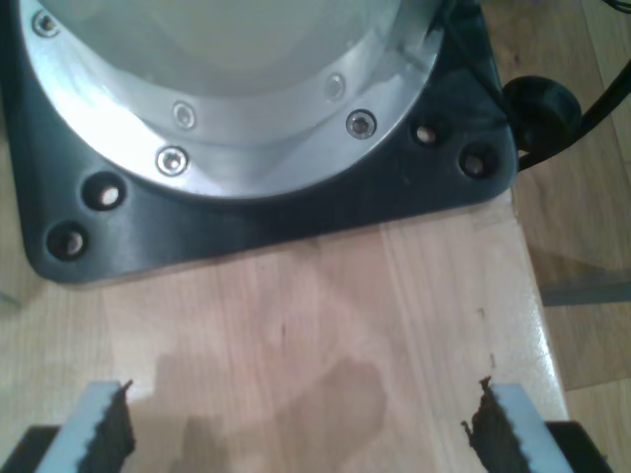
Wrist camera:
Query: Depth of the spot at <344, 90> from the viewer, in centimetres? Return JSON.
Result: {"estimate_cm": 16.5}
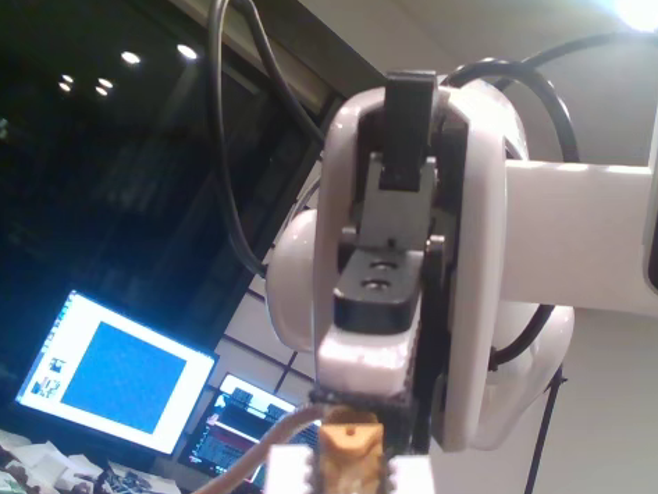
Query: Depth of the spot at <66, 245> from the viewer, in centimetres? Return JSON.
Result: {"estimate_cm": 244.5}
